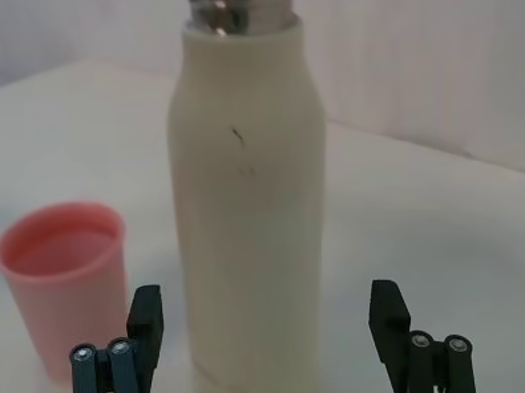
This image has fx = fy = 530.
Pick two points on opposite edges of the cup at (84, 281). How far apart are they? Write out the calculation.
Real span ≈ 5.6 cm
Edges: (20, 310), (123, 264)
Span in pixels = √((123 − 20)² + (310 − 264)²) = 113 px
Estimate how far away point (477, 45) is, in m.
0.459
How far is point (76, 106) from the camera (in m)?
0.663
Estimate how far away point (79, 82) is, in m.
0.738
